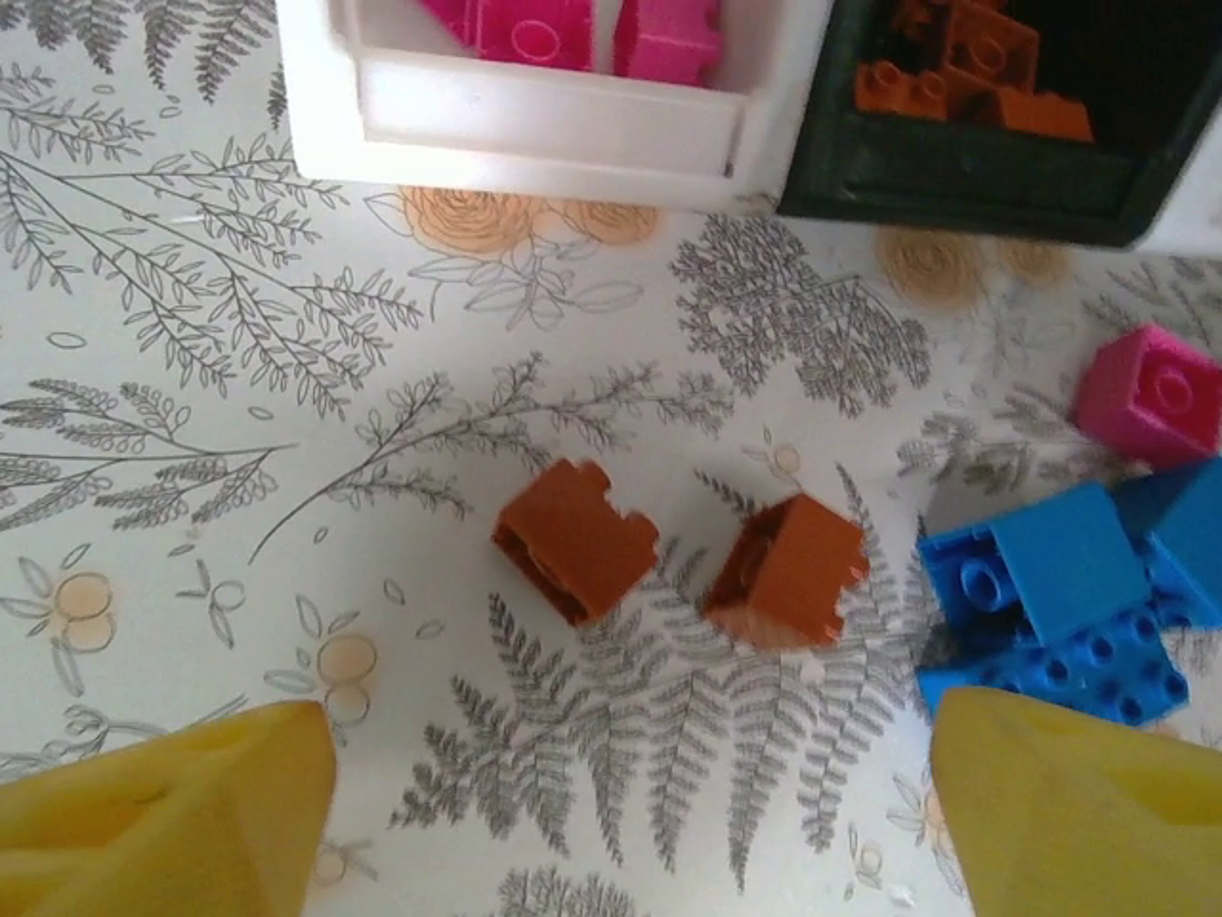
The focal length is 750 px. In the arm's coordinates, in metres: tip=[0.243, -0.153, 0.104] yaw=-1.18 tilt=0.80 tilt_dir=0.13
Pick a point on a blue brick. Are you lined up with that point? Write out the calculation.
Blue brick: at (1051, 568)
Spot straight below the gripper: (535, 720)
Error right in the picture ≈ 0.123 m
Error up in the picture ≈ 0.034 m
Picture right, in the arm's axes = (cos(yaw), sin(yaw)) = (cos(-1.18), sin(-1.18)) = (0.381, -0.925)
Picture up, in the arm's axes = (-sin(yaw), cos(yaw)) = (0.925, 0.381)
Move = error right × picture right + error up × picture up = 0.123 × (0.381, -0.925) + 0.034 × (0.925, 0.381) = (0.078, -0.101) m
Goal = tip + move = (0.243, -0.153) + (0.078, -0.101) = (0.321, -0.254) m
Length of the move = √(0.078² + (-0.101)²) = 0.128 m
Lined up (within 0.02 m)? 0.128 ≥ 0.02, so no
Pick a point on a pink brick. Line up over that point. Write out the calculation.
Pink brick: at (545, 33)
Spot straight below the gripper: (535, 720)
Error right in the picture ≈ -0.005 m
Error up in the picture ≈ 0.176 m
Picture right, in the arm's axes = (cos(yaw), sin(yaw)) = (cos(-1.18), sin(-1.18)) = (0.381, -0.925)
Picture up, in the arm's axes = (-sin(yaw), cos(yaw)) = (0.925, 0.381)
Move = error right × picture right + error up × picture up = -0.005 × (0.381, -0.925) + 0.176 × (0.925, 0.381) = (0.161, 0.072) m
Goal = tip + move = (0.243, -0.153) + (0.161, 0.072) = (0.404, -0.081) m
Length of the move = √(0.161² + 0.072²) = 0.176 m
Lined up before moving (within 0.02 m)? 0.176 ≥ 0.02, so no
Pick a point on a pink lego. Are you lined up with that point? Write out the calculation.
Pink lego: at (1152, 390)
Spot straight below the gripper: (535, 720)
Error right in the picture ≈ 0.180 m
Error up in the picture ≈ 0.089 m
Picture right, in the arm's axes = (cos(yaw), sin(yaw)) = (cos(-1.18), sin(-1.18)) = (0.381, -0.925)
Picture up, in the arm's axes = (-sin(yaw), cos(yaw)) = (0.925, 0.381)
Move = error right × picture right + error up × picture up = 0.180 × (0.381, -0.925) + 0.089 × (0.925, 0.381) = (0.151, -0.133) m
Goal = tip + move = (0.243, -0.153) + (0.151, -0.133) = (0.394, -0.286) m
Length of the move = √(0.151² + (-0.133)²) = 0.201 m
Lined up (within 0.02 m)? 0.201 ≥ 0.02, so no
